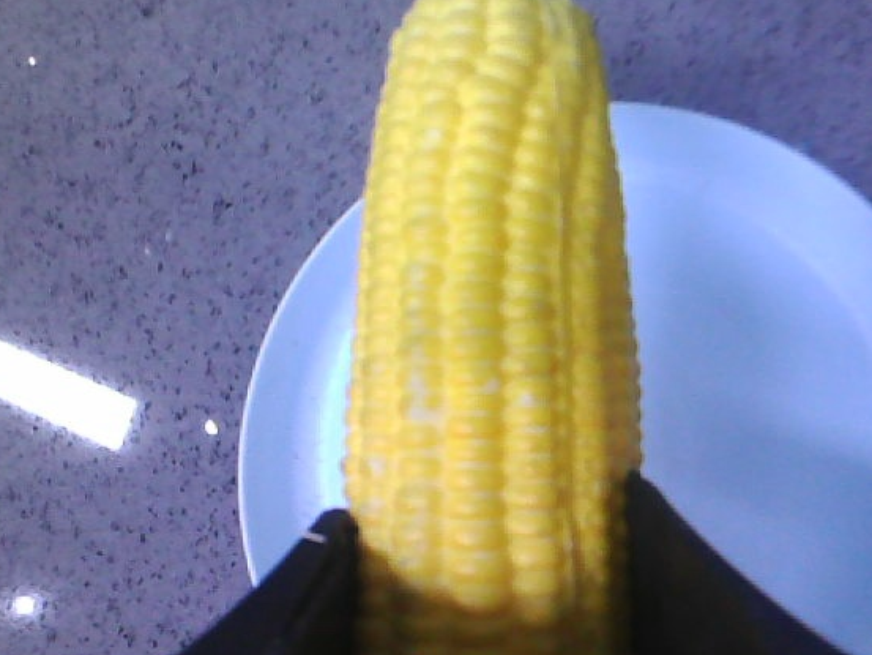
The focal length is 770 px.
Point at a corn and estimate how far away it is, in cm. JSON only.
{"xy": [491, 340], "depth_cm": 10.5}
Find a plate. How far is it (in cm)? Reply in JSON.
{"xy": [803, 401], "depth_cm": 19.2}
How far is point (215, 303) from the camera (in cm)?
25.7
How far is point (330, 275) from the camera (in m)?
0.23
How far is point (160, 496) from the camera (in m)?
0.25
